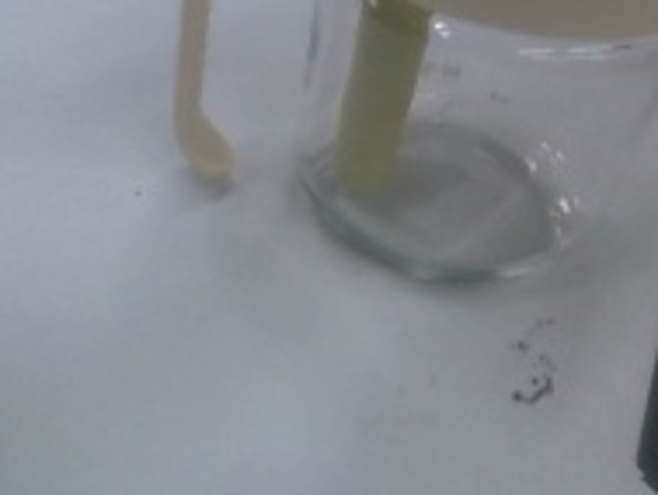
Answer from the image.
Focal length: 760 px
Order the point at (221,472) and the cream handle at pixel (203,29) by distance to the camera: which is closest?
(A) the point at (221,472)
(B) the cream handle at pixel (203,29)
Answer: A
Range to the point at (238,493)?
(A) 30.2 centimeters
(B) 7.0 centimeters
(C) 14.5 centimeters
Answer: C
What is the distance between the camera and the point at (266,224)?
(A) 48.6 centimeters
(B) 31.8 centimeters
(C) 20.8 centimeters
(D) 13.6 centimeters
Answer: C
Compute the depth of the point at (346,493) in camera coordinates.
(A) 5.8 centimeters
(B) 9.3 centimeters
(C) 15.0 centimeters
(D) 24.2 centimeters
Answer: C
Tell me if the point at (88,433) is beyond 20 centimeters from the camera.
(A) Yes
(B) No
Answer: B
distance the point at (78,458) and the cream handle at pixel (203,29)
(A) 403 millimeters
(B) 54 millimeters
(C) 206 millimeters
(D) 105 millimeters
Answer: D
